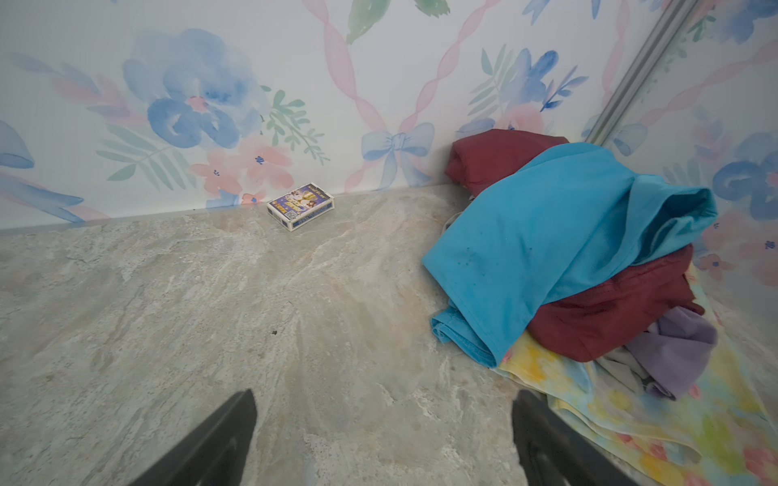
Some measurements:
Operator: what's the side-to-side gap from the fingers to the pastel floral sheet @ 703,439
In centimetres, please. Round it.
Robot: 33 right
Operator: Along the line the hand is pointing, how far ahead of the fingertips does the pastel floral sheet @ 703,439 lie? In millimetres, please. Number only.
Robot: 101
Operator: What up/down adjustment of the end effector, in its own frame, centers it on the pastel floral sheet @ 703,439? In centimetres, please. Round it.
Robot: 20 down
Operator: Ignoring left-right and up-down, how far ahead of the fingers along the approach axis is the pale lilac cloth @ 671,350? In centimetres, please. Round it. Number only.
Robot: 15
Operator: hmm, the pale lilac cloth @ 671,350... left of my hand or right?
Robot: right
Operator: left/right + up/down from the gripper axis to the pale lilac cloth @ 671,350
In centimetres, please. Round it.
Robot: 31 right / 13 down
